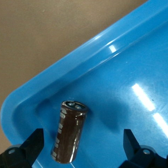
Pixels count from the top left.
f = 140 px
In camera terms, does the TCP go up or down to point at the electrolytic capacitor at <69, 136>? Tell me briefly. Shift up.
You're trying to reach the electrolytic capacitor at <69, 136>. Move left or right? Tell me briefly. Left.
